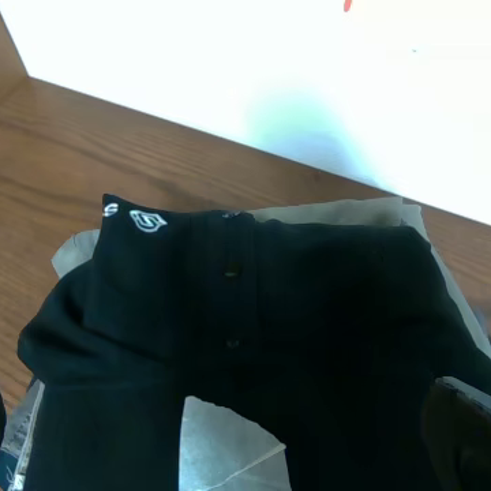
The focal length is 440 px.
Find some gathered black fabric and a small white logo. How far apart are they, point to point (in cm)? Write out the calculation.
Gathered black fabric: pixel (285, 321), depth ≈ 22.9 cm
Small white logo: pixel (149, 220), depth ≈ 26.6 cm
Offset across the image ≈ 9.3 cm
Depth offset = 26.6 - 22.9 = 3.7 cm
Distance = √(offset across the image² + depth offset²) = √(9.3² + 3.7²) = 10.0 cm
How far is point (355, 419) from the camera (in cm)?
19.9
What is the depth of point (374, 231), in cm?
26.1
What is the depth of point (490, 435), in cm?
7.3
